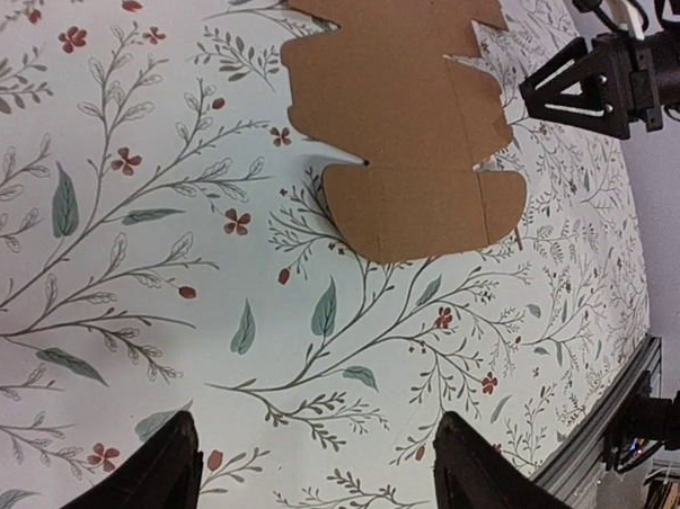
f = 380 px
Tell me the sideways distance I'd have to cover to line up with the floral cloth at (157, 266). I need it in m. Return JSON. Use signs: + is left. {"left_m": 0.074}
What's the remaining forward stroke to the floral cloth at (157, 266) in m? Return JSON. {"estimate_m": 0.083}
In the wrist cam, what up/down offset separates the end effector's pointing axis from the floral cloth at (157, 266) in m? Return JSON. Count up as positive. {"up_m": 0.004}
